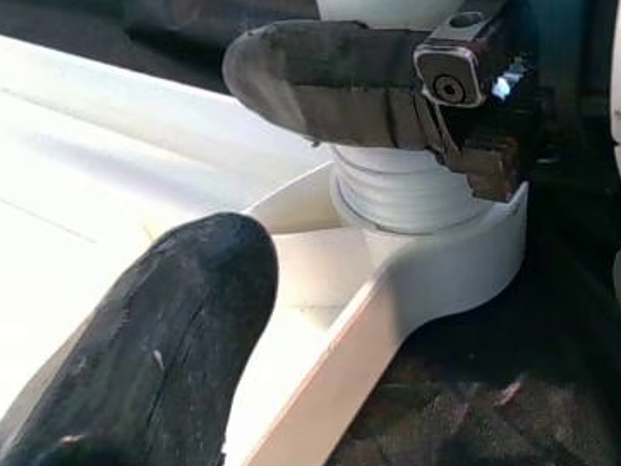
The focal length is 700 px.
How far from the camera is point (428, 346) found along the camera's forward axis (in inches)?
7.58

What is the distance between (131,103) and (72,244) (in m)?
0.052

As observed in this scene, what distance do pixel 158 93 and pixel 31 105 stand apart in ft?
0.276

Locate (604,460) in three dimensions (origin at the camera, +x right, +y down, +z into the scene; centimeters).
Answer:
(6.9, 5.3, 15.9)

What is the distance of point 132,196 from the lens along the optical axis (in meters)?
0.248

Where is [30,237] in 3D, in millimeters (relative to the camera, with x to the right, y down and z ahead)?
(-95, 1, 250)

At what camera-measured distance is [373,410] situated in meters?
0.184

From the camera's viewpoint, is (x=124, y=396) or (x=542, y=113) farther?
(x=542, y=113)

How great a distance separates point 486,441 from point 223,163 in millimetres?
125

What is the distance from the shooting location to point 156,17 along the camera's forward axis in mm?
312

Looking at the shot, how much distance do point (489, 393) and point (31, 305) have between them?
0.144 m

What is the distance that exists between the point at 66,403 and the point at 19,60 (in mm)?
245

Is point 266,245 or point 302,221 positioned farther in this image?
point 302,221

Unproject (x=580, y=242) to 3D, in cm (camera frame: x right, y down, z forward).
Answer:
(8.0, 0.3, 19.7)

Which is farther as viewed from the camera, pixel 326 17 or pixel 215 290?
pixel 326 17

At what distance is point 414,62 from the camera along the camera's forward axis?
0.126 meters

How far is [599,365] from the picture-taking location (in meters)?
0.173

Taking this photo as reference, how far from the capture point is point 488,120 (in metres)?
0.127

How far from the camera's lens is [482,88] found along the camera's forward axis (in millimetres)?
112

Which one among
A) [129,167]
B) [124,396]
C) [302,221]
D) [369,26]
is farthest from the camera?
[129,167]

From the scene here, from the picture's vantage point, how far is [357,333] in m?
0.169

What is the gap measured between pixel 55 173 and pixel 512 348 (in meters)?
0.177

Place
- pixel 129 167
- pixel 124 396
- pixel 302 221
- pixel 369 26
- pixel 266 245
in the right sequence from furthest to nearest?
pixel 129 167 → pixel 302 221 → pixel 369 26 → pixel 266 245 → pixel 124 396
